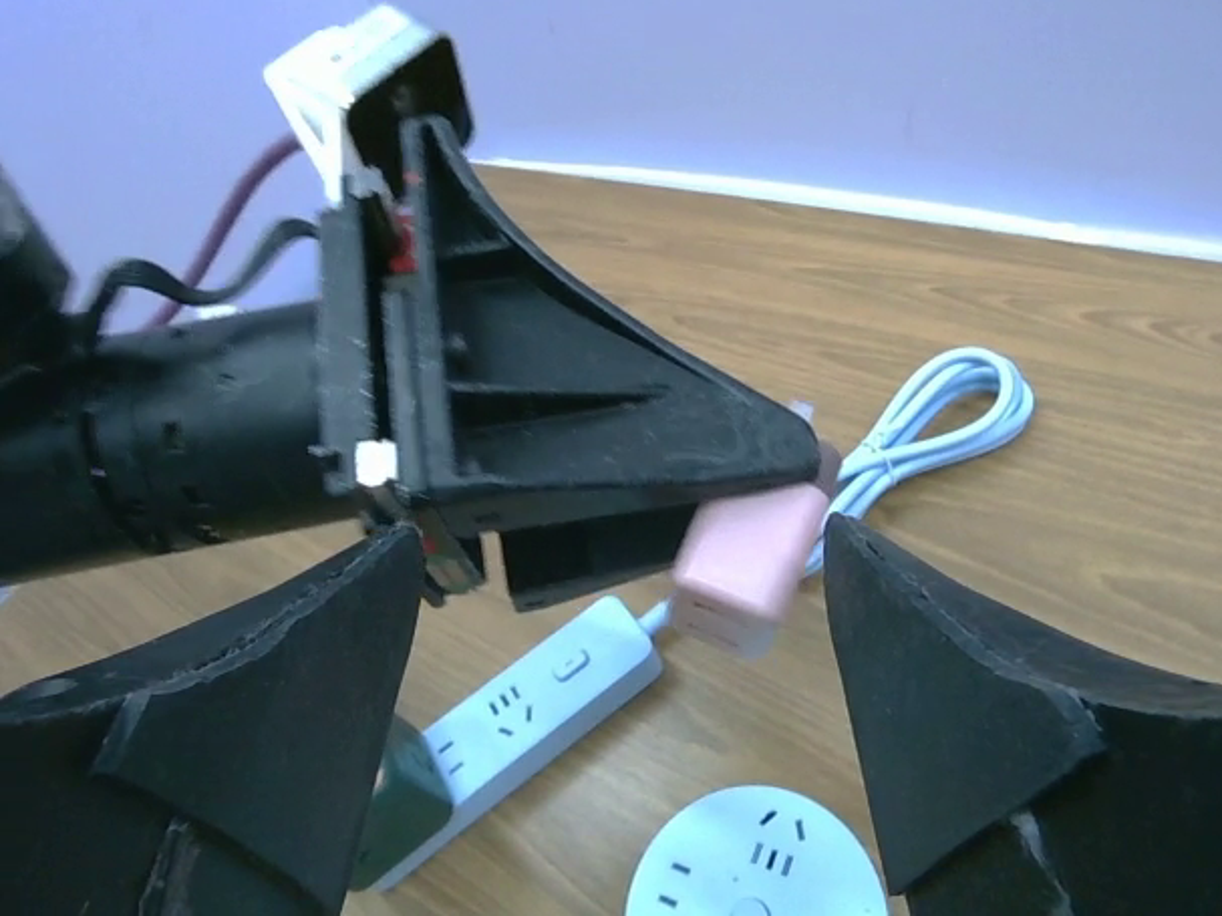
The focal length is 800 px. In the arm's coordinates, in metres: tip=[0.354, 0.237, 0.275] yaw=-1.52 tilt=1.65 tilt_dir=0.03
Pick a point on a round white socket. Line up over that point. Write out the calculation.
Round white socket: at (755, 888)
Going straight down, the gripper lands at: (797, 878)
Error right in the image ~ -0.016 m
Error up in the image ~ -0.003 m
Image right, in the arm's axes = (cos(yaw), sin(yaw)) = (cos(-1.52), sin(-1.52)) = (0.051, -0.999)
Image up, in the arm's axes = (-sin(yaw), cos(yaw)) = (0.999, 0.051)
Move = error right * image right + error up * image up = -0.016 * (0.051, -0.999) + (-0.003) * (0.999, 0.051) = (-0.004, 0.016) m
Goal = tip + move = (0.354, 0.237) + (-0.004, 0.016) = (0.350, 0.253) m
Length of the move = sqrt((-0.004)**2 + 0.016**2) = 0.016 m
Lined up before moving (within 0.02 m)? 0.016 < 0.02, so yes
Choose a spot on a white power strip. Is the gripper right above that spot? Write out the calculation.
White power strip: at (534, 693)
Going straight down, the gripper lands at: (797, 878)
Error right in the image ~ -0.115 m
Error up in the image ~ 0.090 m
Image right, in the arm's axes = (cos(yaw), sin(yaw)) = (cos(-1.52), sin(-1.52)) = (0.051, -0.999)
Image up, in the arm's axes = (-sin(yaw), cos(yaw)) = (0.999, 0.051)
Move = error right * image right + error up * image up = -0.115 * (0.051, -0.999) + 0.090 * (0.999, 0.051) = (0.084, 0.119) m
Goal = tip + move = (0.354, 0.237) + (0.084, 0.119) = (0.438, 0.356) m
Length of the move = sqrt(0.084**2 + 0.119**2) = 0.146 m
Lined up (within 0.02 m)? 0.146 >= 0.02, so no
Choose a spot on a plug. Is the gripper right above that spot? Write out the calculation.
Plug: at (749, 554)
Going straight down, the gripper lands at: (797, 878)
Error right in the image ~ 0.021 m (measured in the arm's xy plane; from this camera angle, the point appears left of the landing spot)
Error up in the image ~ 0.008 m
Image right, in the arm's axes = (cos(yaw), sin(yaw)) = (cos(-1.52), sin(-1.52)) = (0.051, -0.999)
Image up, in the arm's axes = (-sin(yaw), cos(yaw)) = (0.999, 0.051)
Move = error right * image right + error up * image up = 0.021 * (0.051, -0.999) + 0.008 * (0.999, 0.051) = (0.009, -0.021) m
Goal = tip + move = (0.354, 0.237) + (0.009, -0.021) = (0.363, 0.216) m
Length of the move = sqrt(0.009**2 + (-0.021)**2) = 0.023 m
Lined up (within 0.02 m)? 0.023 >= 0.02, so no
